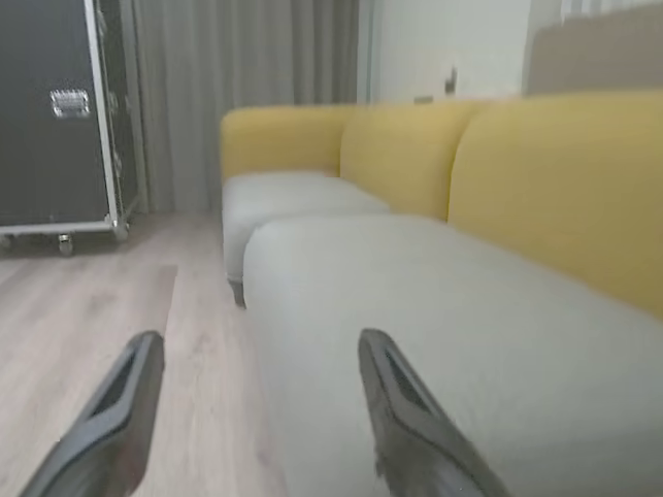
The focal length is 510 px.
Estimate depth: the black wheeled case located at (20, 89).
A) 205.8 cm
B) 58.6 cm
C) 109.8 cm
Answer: A) 205.8 cm
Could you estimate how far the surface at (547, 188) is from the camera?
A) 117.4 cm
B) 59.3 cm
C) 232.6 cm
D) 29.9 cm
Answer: A) 117.4 cm
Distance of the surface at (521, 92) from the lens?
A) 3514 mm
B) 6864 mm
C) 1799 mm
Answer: C) 1799 mm
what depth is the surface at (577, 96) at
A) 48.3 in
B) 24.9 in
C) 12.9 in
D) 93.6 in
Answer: A) 48.3 in
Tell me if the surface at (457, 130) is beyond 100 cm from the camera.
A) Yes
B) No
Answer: A) Yes
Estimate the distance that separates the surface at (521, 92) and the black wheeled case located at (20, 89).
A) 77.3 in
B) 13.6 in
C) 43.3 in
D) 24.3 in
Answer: A) 77.3 in
